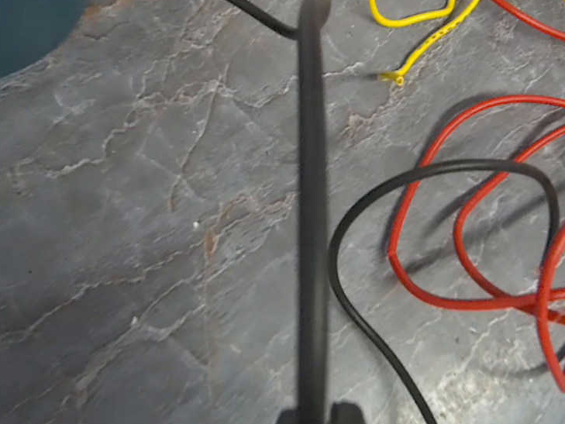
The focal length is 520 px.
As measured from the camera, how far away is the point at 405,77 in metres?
0.207

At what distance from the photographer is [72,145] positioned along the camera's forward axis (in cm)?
17.9

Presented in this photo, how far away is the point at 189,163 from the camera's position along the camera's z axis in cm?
18.6

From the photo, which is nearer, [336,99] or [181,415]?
[181,415]

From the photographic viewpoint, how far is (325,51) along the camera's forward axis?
20.2 centimetres

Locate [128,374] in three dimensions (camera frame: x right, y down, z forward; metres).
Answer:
(-0.047, 0.046, 0.174)

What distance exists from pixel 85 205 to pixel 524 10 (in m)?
0.198

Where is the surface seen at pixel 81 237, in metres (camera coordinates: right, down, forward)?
(-0.065, 0.007, 0.176)

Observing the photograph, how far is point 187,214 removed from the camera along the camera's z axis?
183 mm

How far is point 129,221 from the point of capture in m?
0.180

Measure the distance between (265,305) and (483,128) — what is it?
4.35 inches

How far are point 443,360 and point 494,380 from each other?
0.021 meters

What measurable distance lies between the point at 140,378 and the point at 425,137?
0.427ft

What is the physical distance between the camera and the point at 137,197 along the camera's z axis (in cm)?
18.1

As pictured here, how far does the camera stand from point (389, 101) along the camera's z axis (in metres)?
0.204

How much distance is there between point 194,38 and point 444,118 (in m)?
0.103

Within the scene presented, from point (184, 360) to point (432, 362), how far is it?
86mm

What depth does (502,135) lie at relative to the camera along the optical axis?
0.693 ft

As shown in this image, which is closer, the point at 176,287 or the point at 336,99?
the point at 176,287

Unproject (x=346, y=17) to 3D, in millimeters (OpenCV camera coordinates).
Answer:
(26, -75, 206)

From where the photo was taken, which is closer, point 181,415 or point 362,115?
point 181,415
